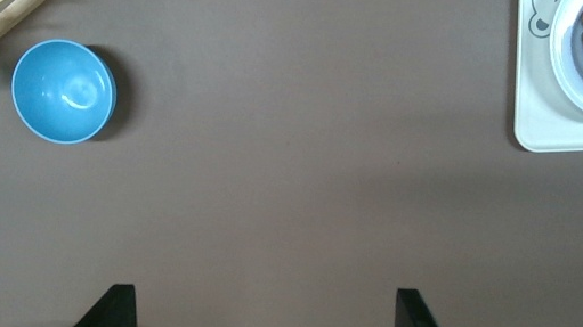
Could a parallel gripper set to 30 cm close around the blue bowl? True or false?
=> true
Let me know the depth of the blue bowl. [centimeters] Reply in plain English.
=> Its depth is about 61.2 cm.
